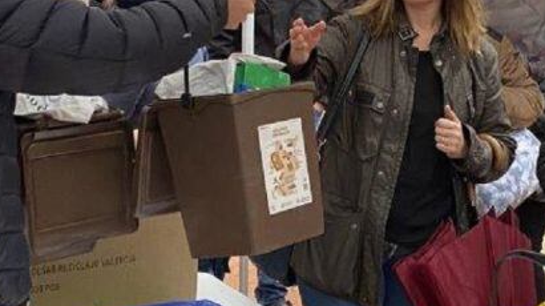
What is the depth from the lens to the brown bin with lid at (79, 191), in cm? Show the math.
Opposite edges: (74, 124), (74, 256)
Physical span across the view ≈ 23.5 cm
Span in pixels = 256 - 124 = 132 px
Focal length ≈ 1010 px
Distance from the camera = focal length * physical span / span in pixels = 1010 * 23.5 / 132 = 179.8 cm
